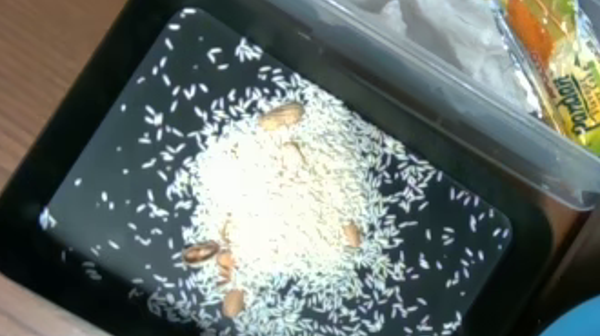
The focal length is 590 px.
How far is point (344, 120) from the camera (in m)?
0.360
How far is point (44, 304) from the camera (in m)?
0.341
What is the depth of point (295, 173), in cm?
35.7
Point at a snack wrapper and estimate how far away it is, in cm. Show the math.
Pixel: (544, 24)
Endpoints: (520, 72), (599, 43)
Size in the image = √((599 − 520)² + (72 − 43)²) = 84 px
True size ≈ 5.1 cm
Distance from the camera = focal length × true size ÷ size in the image = 590 × 5.1 ÷ 84 = 35.8 cm
